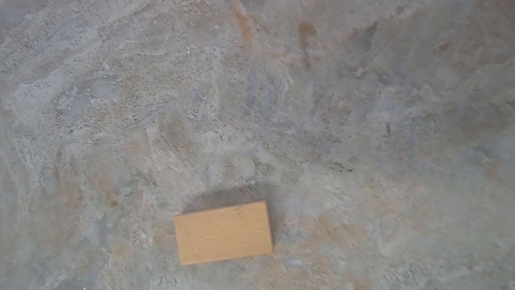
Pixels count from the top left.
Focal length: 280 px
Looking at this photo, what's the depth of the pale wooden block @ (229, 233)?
170 millimetres
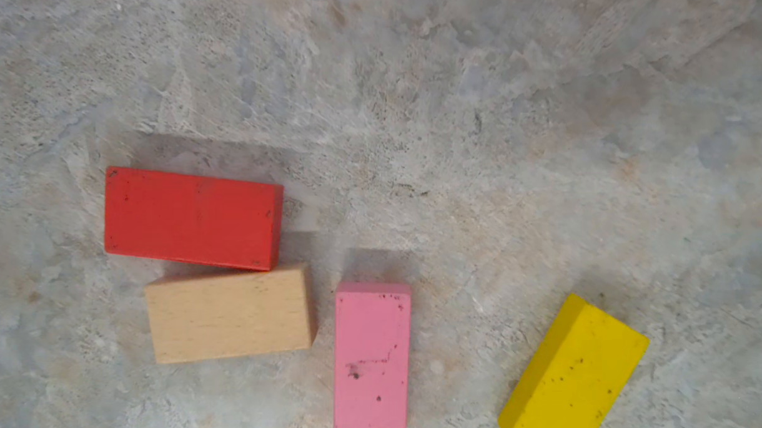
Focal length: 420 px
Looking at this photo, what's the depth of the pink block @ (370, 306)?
160 millimetres
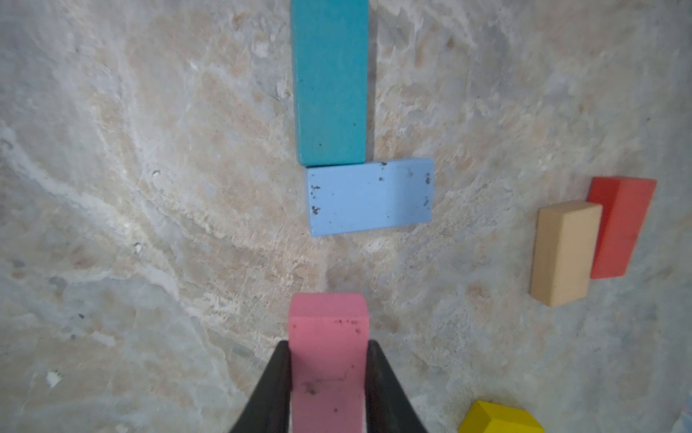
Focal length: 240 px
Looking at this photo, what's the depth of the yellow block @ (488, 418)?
174 millimetres
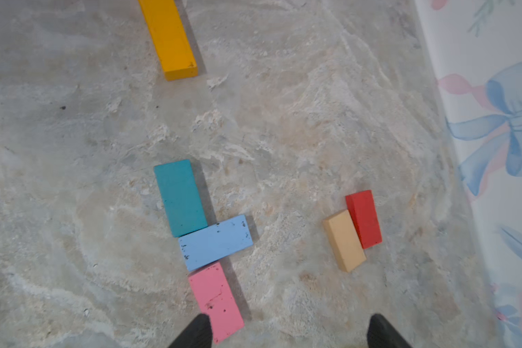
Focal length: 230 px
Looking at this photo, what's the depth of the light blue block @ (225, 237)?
210 millimetres
